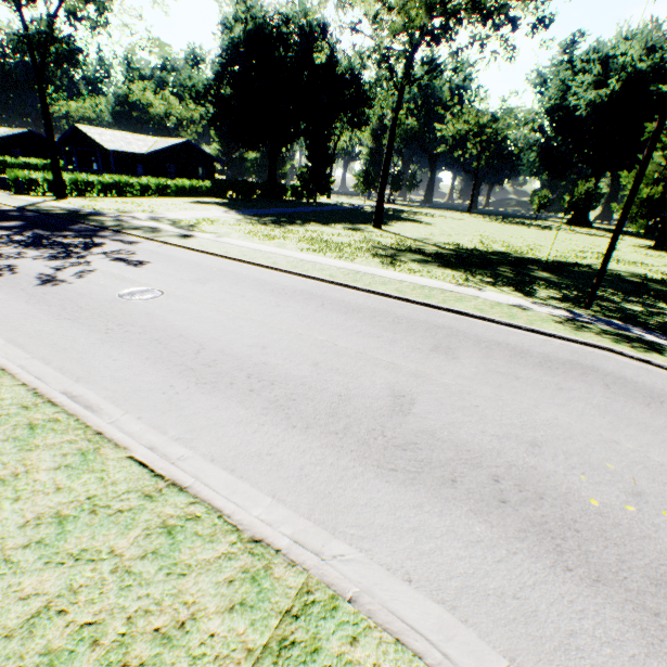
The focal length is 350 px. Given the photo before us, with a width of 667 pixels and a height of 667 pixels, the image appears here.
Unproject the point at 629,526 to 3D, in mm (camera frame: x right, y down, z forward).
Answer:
(3434, 2234, 4072)

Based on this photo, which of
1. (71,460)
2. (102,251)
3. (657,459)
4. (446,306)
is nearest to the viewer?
(71,460)

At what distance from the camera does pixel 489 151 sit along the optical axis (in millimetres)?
57885

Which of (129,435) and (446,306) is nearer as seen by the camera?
(129,435)

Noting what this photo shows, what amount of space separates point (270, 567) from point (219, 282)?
958 centimetres

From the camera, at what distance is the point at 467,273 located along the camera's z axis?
1610cm

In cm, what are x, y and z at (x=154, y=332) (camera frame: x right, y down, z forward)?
(-393, -3, 761)

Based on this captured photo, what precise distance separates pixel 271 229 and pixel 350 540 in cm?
2225

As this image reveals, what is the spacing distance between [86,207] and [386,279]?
24699 millimetres

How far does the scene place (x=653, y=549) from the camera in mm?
3830

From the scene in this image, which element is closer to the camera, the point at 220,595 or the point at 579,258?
the point at 220,595

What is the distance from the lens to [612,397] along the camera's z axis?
6.79 meters

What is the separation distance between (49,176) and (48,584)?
38149 mm

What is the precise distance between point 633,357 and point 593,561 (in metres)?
7.08

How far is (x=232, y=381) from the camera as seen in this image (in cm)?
613

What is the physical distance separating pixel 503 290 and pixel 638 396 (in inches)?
299

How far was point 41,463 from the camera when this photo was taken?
13.2 feet

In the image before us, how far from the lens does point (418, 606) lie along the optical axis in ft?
10.2

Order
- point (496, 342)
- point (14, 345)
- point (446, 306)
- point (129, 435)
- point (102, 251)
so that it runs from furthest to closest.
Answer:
1. point (102, 251)
2. point (446, 306)
3. point (496, 342)
4. point (14, 345)
5. point (129, 435)

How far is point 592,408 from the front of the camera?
6.35m

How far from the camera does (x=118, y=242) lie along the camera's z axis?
51.4 ft

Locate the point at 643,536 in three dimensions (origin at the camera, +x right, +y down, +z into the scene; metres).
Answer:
(3.50, 2.29, 3.97)

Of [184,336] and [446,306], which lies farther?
[446,306]
